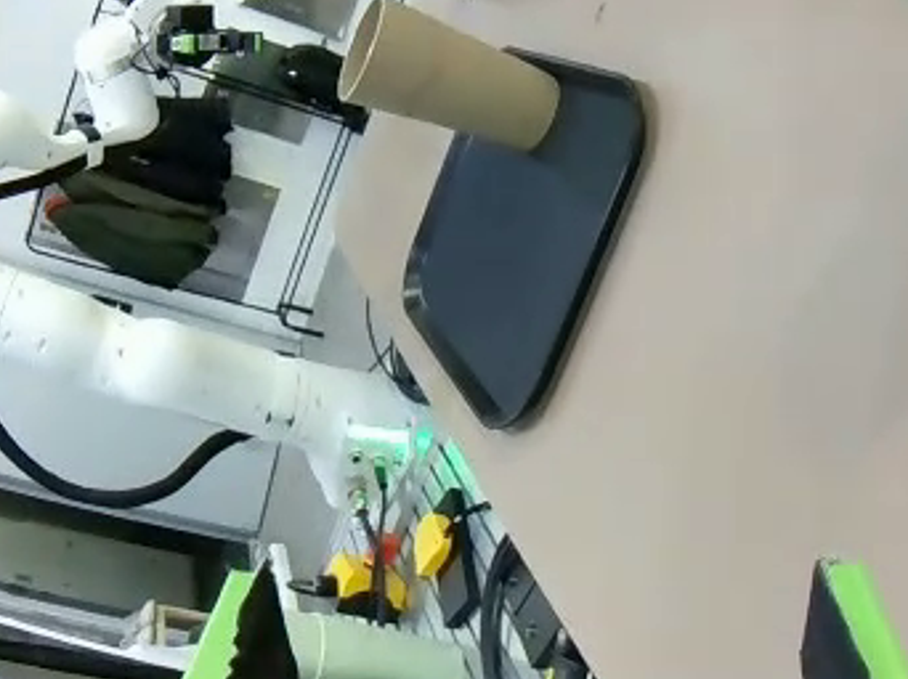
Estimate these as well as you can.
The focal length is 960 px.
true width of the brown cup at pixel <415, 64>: 7 cm
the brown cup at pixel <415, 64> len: 17 cm
